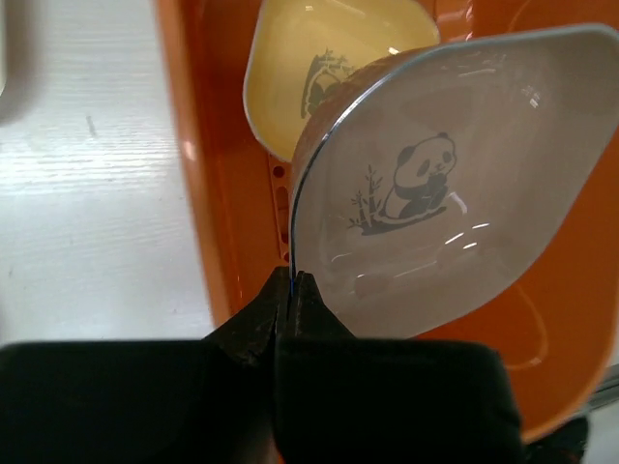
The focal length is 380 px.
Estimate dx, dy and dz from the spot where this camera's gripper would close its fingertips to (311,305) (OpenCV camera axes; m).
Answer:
(0.007, 0.002, -0.047)

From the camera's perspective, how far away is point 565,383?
0.284 m

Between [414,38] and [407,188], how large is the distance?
0.581 feet

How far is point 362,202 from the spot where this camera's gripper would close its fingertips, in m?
0.051

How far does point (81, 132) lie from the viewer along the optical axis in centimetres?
28.7

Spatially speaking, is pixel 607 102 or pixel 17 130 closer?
pixel 607 102

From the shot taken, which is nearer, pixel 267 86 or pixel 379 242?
pixel 379 242

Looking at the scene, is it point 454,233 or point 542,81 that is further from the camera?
point 454,233

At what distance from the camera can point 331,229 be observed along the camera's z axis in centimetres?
17.3

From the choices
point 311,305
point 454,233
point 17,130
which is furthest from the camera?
point 17,130

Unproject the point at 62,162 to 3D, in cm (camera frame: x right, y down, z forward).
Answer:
(-18.9, -5.6, 28.8)

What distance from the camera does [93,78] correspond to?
0.281 metres

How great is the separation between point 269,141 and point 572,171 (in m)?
0.196

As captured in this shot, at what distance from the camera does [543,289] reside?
0.312 m

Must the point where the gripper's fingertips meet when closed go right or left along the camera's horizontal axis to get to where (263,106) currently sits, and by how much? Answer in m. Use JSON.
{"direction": "left", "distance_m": 0.028}

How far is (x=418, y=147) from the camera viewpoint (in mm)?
172

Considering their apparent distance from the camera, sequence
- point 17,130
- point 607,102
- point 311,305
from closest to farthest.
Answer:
point 311,305, point 607,102, point 17,130

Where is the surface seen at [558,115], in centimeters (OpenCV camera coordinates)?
(11.5, -5.5, 17.4)

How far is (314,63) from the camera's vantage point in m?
0.291

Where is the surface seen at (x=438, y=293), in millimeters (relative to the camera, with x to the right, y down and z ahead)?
(70, 31, 205)

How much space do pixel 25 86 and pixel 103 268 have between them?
0.146 metres

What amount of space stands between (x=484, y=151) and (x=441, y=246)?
5.3 centimetres

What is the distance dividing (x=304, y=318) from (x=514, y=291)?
0.307 m

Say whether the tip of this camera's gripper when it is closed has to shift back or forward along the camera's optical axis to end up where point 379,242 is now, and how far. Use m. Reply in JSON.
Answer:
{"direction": "forward", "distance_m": 0.041}

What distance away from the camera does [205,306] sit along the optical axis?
1.149 ft

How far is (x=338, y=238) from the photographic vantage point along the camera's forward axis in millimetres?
178

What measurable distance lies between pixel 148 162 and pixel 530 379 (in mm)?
347
